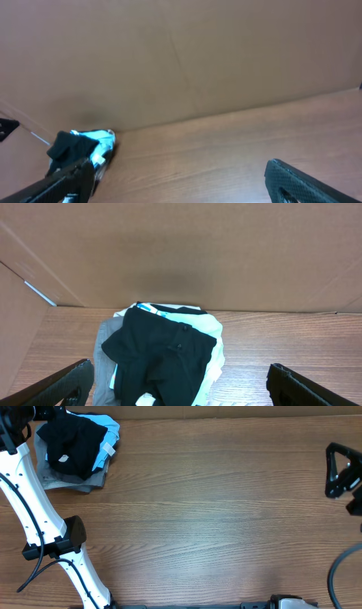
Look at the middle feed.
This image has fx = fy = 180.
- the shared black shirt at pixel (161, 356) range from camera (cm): 33.6
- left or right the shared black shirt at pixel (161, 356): left
